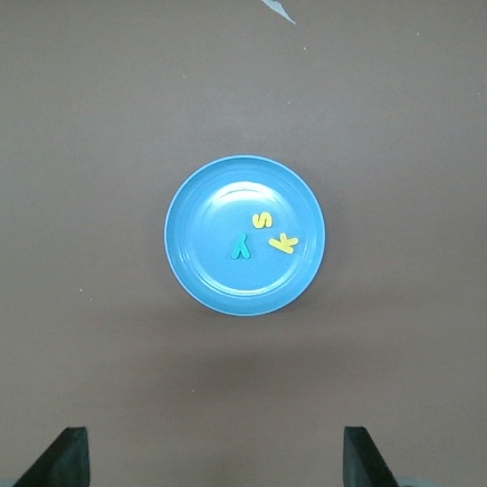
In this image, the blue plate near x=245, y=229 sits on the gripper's right.
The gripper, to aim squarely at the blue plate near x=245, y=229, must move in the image up.
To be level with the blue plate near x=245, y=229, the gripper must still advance 0.392 m.
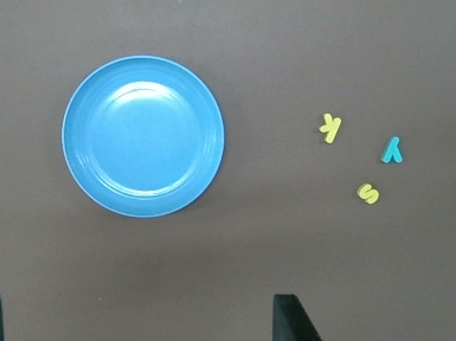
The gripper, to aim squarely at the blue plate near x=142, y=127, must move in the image up.
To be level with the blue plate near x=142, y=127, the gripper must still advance 0.413 m.
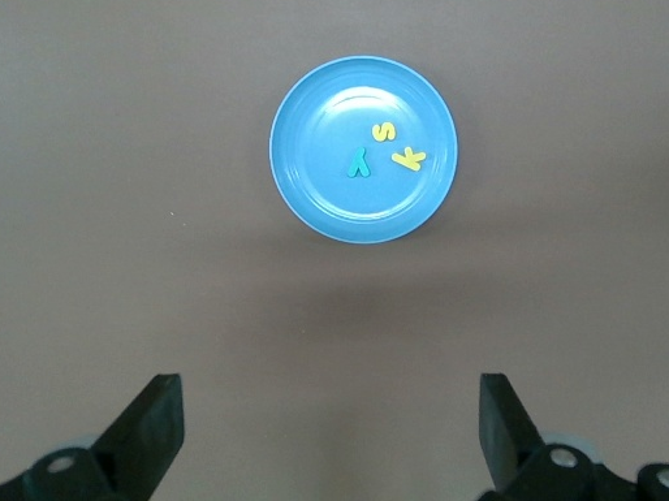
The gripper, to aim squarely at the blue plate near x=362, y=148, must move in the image up.
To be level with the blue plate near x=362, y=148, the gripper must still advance 0.388 m.
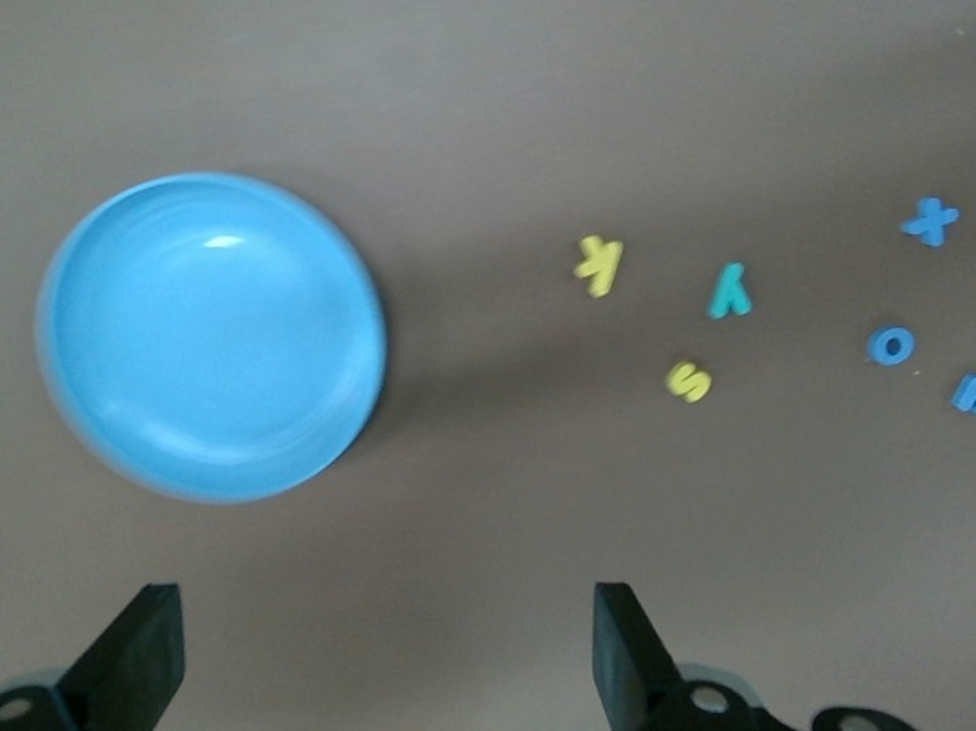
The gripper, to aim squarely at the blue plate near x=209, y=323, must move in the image up.
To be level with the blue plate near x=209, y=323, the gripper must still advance 0.262 m.
